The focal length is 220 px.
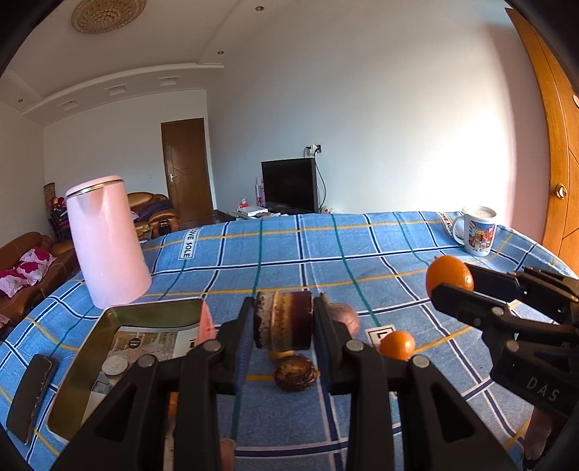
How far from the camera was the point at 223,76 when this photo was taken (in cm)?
277.9

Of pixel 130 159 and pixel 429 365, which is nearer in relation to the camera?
pixel 429 365

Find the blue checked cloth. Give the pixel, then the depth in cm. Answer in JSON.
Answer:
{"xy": [325, 253], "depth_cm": 41.8}

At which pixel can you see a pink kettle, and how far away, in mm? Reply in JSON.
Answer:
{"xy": [108, 238], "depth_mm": 276}

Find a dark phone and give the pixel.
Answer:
[32, 387]

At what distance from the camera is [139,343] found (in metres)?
0.221

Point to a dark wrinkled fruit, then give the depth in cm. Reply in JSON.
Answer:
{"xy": [296, 377], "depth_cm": 16.6}

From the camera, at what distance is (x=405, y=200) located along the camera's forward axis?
1220mm

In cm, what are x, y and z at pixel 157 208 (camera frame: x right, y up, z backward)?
(-199.6, 62.0, -308.7)

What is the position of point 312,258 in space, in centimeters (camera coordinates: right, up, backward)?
(5.5, -1.9, -41.0)

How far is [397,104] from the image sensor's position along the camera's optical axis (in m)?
1.011

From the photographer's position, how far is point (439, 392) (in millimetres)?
48

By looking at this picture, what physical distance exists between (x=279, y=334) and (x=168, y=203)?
3784mm

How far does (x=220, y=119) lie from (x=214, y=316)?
390.0 centimetres

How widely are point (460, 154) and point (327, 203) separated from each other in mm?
1162

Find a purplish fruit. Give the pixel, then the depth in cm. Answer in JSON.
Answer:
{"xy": [344, 315], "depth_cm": 20.5}

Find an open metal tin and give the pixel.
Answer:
(91, 347)

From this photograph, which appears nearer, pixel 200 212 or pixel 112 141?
pixel 112 141

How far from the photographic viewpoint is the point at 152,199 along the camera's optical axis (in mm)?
3274

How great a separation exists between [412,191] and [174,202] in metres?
4.062

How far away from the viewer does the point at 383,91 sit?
1043 mm

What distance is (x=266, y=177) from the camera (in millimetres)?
2164

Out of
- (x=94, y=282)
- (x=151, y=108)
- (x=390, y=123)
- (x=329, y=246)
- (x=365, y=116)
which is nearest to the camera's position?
(x=94, y=282)
